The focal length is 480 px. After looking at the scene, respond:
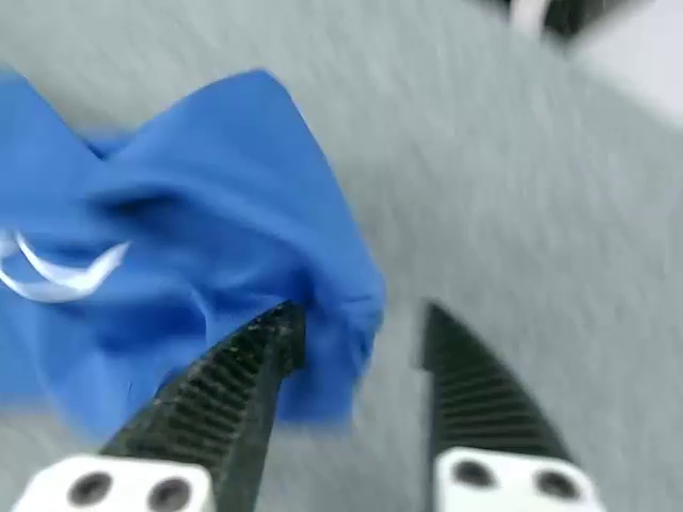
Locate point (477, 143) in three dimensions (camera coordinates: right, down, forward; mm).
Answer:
(110, -82, 375)

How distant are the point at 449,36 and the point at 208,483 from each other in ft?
1.270

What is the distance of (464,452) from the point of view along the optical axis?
79 mm

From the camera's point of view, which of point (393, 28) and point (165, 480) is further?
point (393, 28)

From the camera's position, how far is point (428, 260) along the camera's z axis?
35.3 centimetres

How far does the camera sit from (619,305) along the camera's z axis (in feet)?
1.248

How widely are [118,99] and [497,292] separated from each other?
29.6 cm

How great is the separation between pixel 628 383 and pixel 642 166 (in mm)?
177

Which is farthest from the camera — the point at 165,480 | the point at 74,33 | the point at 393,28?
the point at 393,28

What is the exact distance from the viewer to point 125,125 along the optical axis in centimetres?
32.0

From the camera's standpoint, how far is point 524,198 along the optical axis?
0.377 m

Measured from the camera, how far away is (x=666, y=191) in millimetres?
406

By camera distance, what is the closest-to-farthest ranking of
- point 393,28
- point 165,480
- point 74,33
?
point 165,480, point 74,33, point 393,28

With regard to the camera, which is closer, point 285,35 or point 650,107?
point 285,35

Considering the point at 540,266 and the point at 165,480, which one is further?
the point at 540,266

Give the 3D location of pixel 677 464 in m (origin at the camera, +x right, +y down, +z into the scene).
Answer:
(0.265, 0.167, 0.373)

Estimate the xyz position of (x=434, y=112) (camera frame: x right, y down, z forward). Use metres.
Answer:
(0.076, -0.105, 0.371)

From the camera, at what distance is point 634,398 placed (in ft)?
1.220

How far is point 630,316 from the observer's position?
1.249ft

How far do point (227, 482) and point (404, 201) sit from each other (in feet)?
0.962

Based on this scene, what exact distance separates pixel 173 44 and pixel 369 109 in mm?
144

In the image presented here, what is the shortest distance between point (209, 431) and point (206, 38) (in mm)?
319

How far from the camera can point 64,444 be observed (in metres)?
0.289
